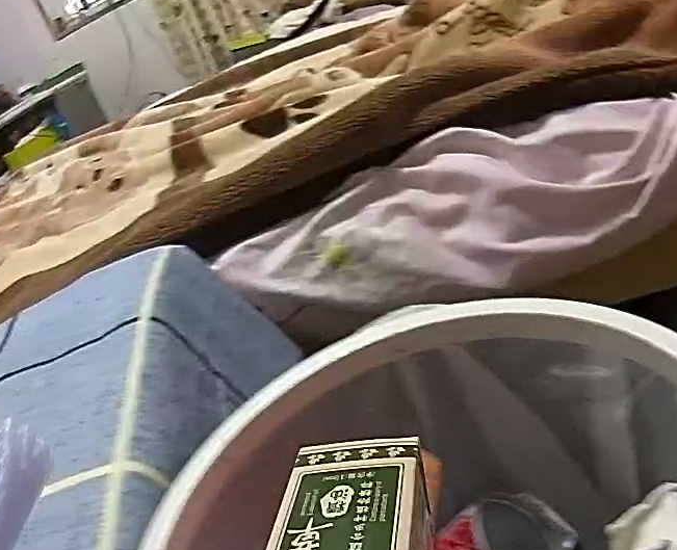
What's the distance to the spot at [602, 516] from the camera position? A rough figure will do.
That's 289 mm.
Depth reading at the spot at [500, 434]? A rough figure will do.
Around 303 mm.
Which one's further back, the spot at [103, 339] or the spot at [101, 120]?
the spot at [101, 120]
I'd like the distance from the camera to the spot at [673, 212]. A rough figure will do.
The camera is 591 mm from the spot at [673, 212].
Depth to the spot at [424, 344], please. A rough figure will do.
Close to 298 mm.
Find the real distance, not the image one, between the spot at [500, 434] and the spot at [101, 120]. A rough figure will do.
Somewhere around 2754 mm.
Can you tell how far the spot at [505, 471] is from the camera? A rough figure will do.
I'd say 307 mm.
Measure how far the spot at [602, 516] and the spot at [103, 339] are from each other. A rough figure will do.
Close to 344 mm.
